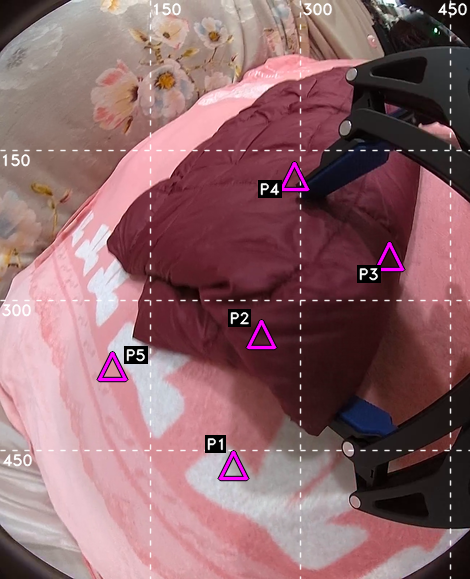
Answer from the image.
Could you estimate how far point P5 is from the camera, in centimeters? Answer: 18.6
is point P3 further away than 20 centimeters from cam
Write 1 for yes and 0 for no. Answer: 0
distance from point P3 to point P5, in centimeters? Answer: 23.6
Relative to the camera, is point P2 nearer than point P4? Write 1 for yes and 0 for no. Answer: 1
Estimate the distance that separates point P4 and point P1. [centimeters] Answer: 18.4
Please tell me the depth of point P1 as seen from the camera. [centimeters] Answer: 10.0
